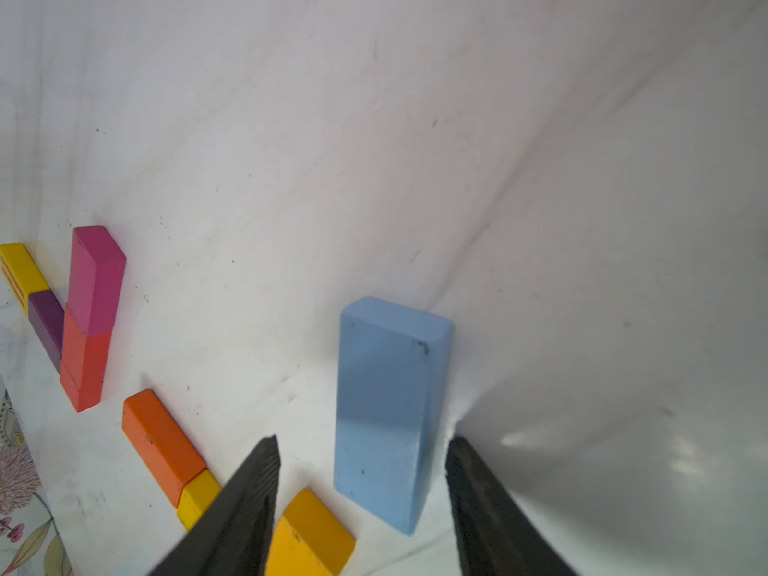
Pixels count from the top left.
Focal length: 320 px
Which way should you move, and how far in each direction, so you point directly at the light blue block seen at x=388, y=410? 0.007 m to the right, then 0.020 m up
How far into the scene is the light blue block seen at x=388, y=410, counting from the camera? 0.086 m
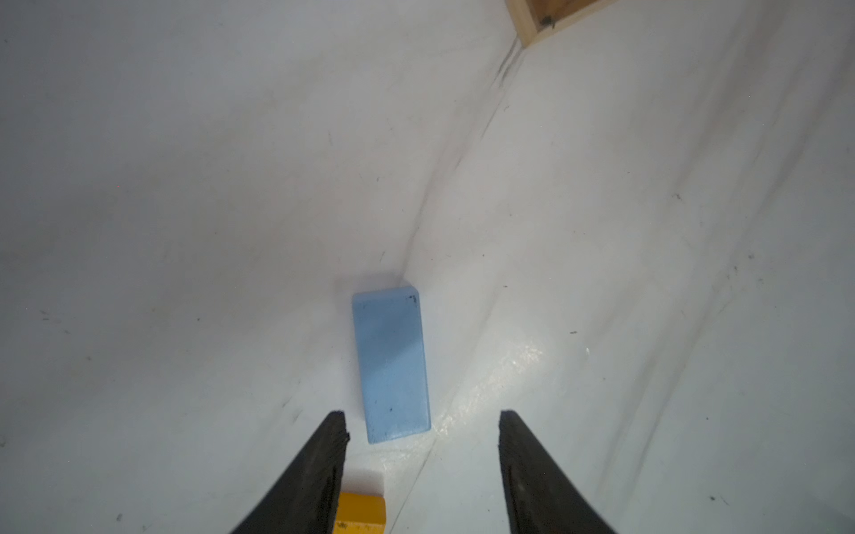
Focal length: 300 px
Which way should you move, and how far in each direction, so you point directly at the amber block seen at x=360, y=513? 0.029 m to the left, then 0.070 m down
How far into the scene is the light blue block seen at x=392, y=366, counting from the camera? 0.128 m
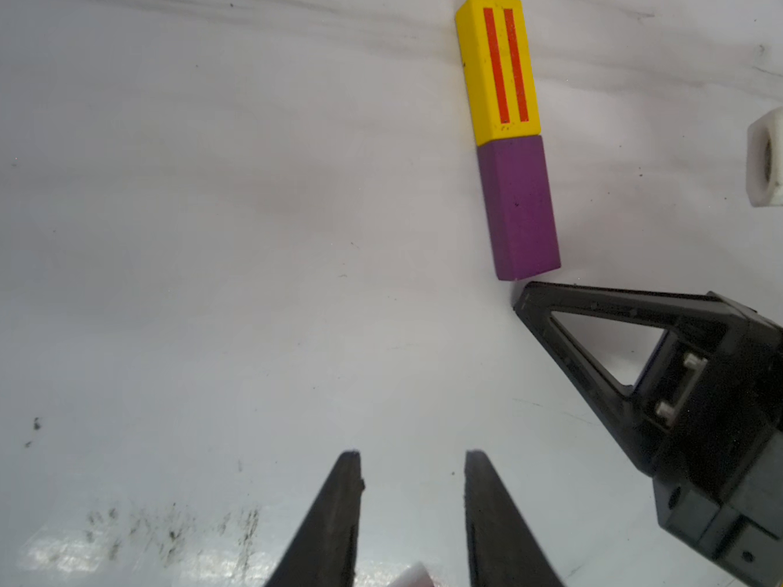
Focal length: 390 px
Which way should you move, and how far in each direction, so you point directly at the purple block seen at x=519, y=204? 0.047 m to the right, then 0.028 m up
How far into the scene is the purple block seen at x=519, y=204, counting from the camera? 0.175 m
